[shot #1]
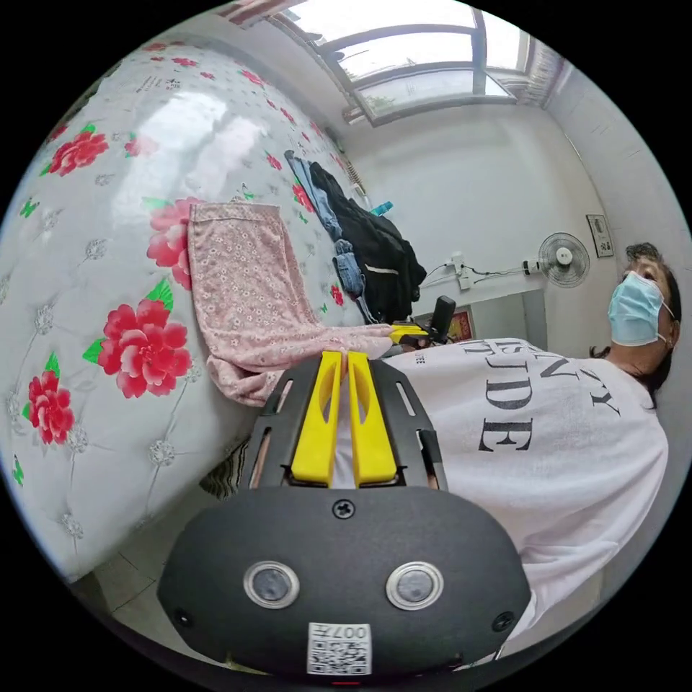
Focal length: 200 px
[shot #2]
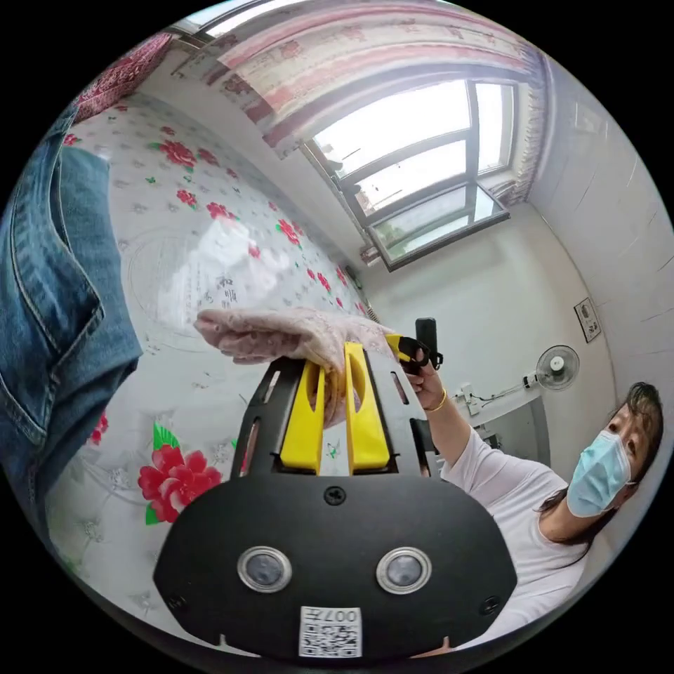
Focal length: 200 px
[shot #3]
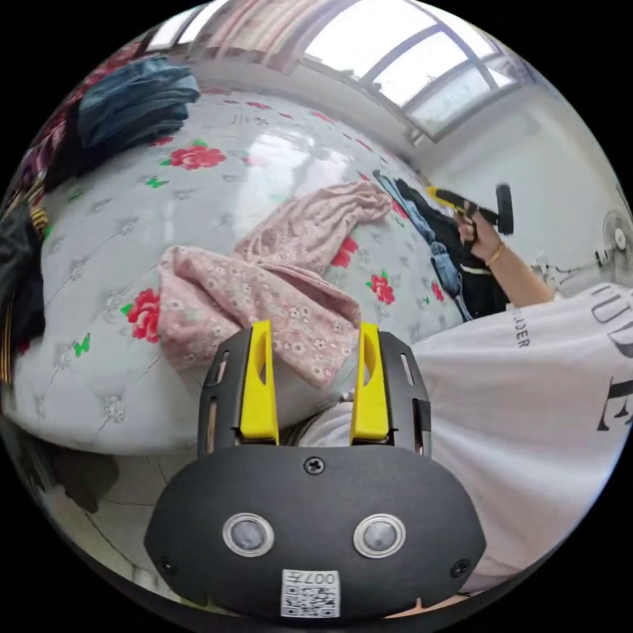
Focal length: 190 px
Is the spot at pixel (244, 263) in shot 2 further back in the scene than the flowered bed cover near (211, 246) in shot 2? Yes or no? yes
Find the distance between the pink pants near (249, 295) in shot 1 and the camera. 32.0 centimeters
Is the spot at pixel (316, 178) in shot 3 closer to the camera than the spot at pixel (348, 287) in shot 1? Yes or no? yes
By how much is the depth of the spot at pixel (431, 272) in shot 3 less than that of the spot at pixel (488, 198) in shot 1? 56.5 centimeters
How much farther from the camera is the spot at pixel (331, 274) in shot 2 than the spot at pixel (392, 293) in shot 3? 101.0 centimeters
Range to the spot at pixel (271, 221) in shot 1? 36.2 centimeters
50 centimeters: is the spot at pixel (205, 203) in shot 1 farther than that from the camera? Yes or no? no
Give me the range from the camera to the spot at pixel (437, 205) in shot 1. 136.0 centimeters
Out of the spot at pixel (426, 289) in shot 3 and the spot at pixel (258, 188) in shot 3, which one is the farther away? the spot at pixel (426, 289) in shot 3
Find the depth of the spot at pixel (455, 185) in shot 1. 122.9 centimeters
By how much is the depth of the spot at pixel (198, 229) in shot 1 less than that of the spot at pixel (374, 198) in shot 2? 135.3 centimeters
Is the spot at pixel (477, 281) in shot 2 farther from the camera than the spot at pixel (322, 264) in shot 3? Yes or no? yes
